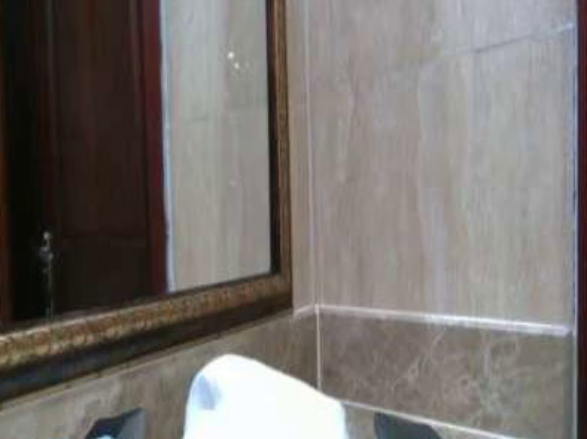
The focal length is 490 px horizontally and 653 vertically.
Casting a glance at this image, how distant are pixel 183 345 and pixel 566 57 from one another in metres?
0.545

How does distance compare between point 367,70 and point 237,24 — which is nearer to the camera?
point 367,70

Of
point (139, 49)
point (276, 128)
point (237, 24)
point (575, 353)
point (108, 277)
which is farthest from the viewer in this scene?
point (108, 277)

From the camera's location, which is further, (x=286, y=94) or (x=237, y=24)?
(x=237, y=24)

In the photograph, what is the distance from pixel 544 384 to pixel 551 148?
22.5 cm

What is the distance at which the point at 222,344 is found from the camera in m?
0.606

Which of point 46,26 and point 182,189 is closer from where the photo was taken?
point 182,189

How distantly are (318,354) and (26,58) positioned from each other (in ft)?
3.757

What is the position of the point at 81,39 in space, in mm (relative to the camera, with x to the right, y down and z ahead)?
(-577, -369, 1278)

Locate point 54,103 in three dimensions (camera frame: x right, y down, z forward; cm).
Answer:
(-68.7, -25.2, 133.4)

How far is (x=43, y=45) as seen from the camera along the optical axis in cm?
135.4

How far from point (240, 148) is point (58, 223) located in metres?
0.723

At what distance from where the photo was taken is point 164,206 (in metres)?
0.999

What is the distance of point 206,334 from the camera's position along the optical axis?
0.582m

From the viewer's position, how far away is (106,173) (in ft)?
4.002

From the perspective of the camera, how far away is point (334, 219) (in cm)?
81.0

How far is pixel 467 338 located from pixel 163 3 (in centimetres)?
76.6

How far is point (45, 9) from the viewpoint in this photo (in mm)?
1350

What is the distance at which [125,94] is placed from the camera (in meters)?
1.164

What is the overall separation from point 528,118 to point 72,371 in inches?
23.68

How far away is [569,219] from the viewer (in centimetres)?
64.4

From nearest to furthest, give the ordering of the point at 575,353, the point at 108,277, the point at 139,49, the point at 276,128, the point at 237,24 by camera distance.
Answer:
the point at 575,353 → the point at 276,128 → the point at 237,24 → the point at 139,49 → the point at 108,277

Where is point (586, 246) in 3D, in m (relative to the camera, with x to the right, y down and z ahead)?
(0.344, 0.026, 0.612)
